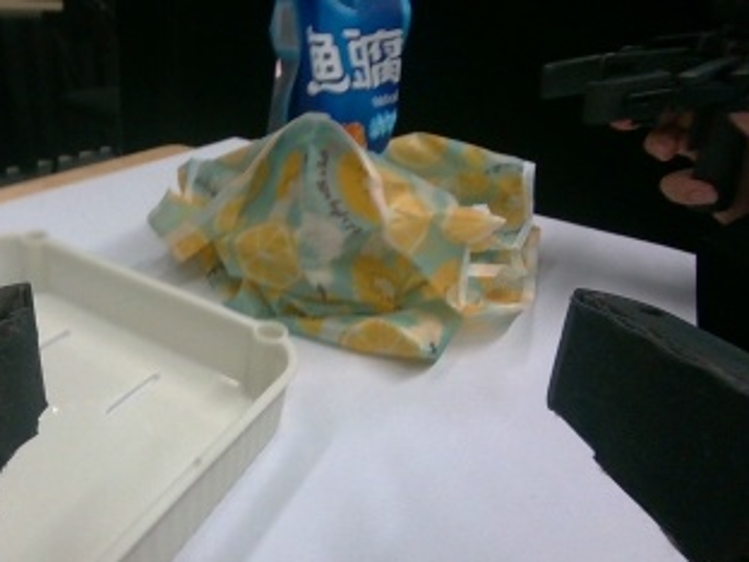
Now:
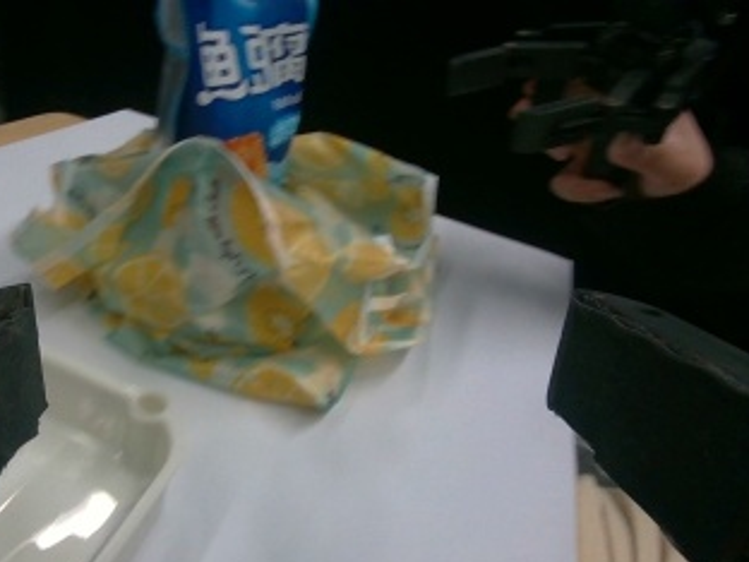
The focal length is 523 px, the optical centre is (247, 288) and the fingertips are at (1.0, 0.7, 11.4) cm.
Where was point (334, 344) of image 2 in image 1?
[436, 304]
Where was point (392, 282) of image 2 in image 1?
[491, 255]
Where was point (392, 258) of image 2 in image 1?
[489, 216]
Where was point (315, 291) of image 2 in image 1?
[415, 245]
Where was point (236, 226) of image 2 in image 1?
[343, 189]
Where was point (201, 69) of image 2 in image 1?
[310, 65]
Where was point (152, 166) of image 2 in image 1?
[268, 145]
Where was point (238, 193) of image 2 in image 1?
[344, 160]
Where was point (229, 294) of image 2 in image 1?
[337, 249]
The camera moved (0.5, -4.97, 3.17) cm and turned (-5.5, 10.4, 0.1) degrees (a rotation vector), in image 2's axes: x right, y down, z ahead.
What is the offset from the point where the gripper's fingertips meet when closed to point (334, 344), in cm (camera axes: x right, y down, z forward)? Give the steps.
In image 1: (436, 304)
Lens distortion: small
With the camera's turn undone = (436, 304) rotated by (5.5, -10.4, -0.1) degrees = (334, 254)
Shift in y = 254 - 344 = -90 px
Pixels from centre = 254 - 288 = -34 px
Depth = (focal length * move down - pixels from centre * move ahead) / shift = (523 * (-4.97) - (-34) * 3.17) / (-90) = (-2599.31 - (-107.78)) / (-90) = -2491.53 / (-90) = 27.7 cm
Right of the camera = (x - centre x) * depth / focal length = (334 - 247) * 27.7 / 523 = 4.6 cm
Down from the camera = (y - centre y) * depth / focal length = (344 - 288) * 27.7 / 523 = 3.0 cm
Offset = (right, down, depth) - fingertips = (4.6, 3.0, 27.7) - (1.0, 0.7, 11.4) = (3.6, 2.3, 16.3) cm
Would closing now pinch that exact spot? no
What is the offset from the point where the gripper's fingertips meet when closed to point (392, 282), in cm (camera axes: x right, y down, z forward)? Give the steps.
In image 1: (491, 255)
Lens distortion: small
With the camera's turn undone = (491, 255) rotated by (5.5, -10.4, -0.1) degrees = (385, 207)
Shift in y = 207 - 282 = -75 px
Pixels from centre = 207 - 288 = -81 px
Depth = (focal length * move down - pixels from centre * move ahead) / shift = (523 * (-4.97) - (-81) * 3.17) / (-75) = (-2599.31 - (-256.77)) / (-75) = -2342.54 / (-75) = 31.2 cm
Right of the camera = (x - centre x) * depth / focal length = (392 - 247) * 31.2 / 523 = 8.7 cm
Down from the camera = (y - centre y) * depth / focal length = (282 - 288) * 31.2 / 523 = -0.4 cm
Offset = (right, down, depth) - fingertips = (8.7, -0.4, 31.2) - (1.0, 0.7, 11.4) = (7.7, -1.1, 19.8) cm
Would closing now pinch that exact spot? no
